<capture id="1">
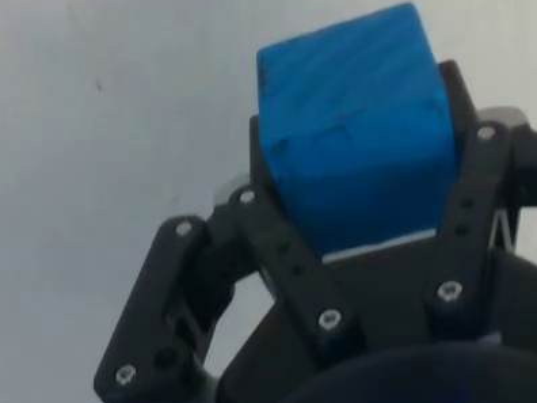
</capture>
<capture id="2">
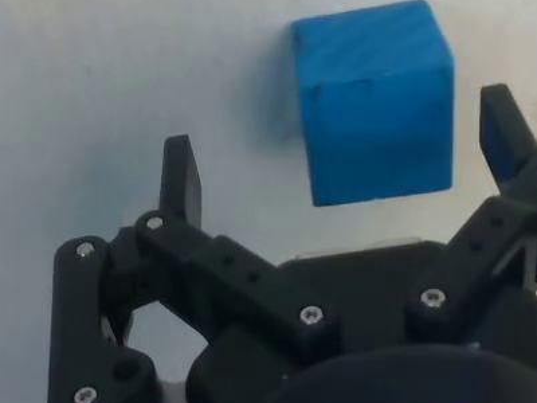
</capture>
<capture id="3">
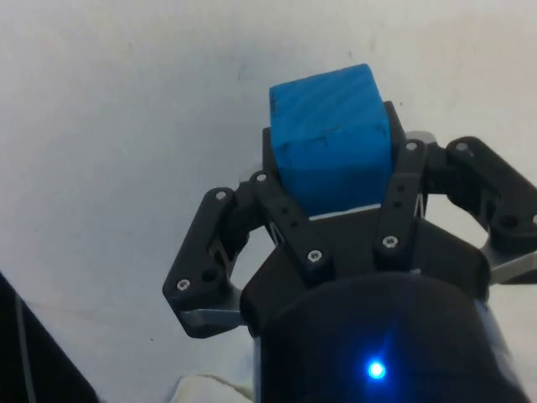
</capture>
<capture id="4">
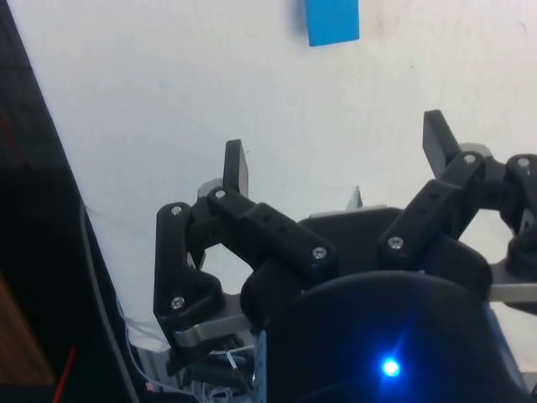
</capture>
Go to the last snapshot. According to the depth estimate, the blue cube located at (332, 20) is 48 cm from the camera.
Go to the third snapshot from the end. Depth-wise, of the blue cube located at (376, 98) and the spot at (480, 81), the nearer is the blue cube located at (376, 98).
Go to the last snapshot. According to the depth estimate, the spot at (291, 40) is 55 cm from the camera.
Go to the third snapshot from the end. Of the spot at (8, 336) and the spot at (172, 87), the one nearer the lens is the spot at (172, 87).
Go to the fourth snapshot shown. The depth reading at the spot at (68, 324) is 118 cm.
